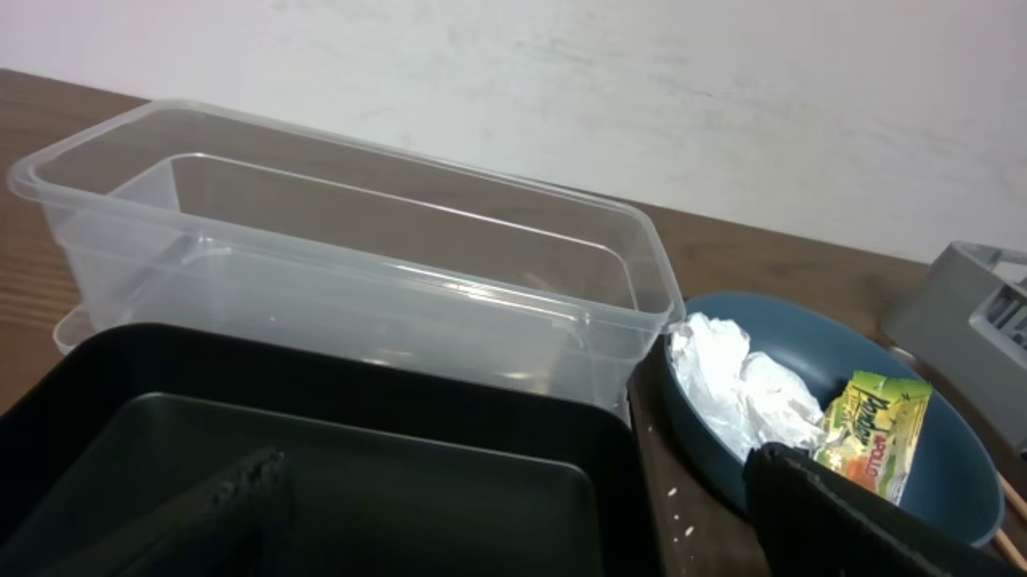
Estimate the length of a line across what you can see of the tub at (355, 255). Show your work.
Actual size ≈ 29.9 cm
Opposite edges: (49, 217), (678, 289)
Size in pixels = √((678 − 49)² + (289 − 217)²) = 633 px
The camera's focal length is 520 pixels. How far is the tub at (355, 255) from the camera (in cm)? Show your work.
Distance = focal length × actual size ÷ size in pixels = 520 × 29.9 ÷ 633 = 24.6 cm
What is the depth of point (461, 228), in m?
0.368
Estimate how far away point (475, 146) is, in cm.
58.5
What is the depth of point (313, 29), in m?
0.517
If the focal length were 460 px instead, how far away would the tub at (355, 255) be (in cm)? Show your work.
Distance = focal length × actual size ÷ size in pixels = 460 × 29.9 ÷ 633 = 21.7 cm
